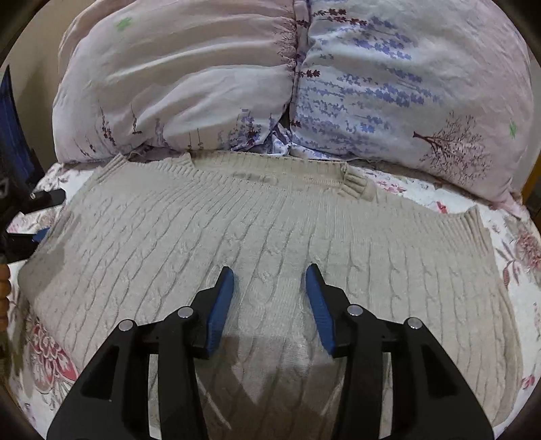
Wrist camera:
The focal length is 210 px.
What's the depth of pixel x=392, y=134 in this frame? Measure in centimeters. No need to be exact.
around 19 centimeters
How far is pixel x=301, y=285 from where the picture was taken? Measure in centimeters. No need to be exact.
around 12 centimeters
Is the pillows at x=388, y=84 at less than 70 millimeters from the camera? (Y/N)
N
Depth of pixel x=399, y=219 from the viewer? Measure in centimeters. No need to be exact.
around 17 centimeters
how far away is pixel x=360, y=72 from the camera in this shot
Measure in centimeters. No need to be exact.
around 16 centimeters
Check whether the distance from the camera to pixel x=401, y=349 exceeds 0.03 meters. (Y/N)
Y
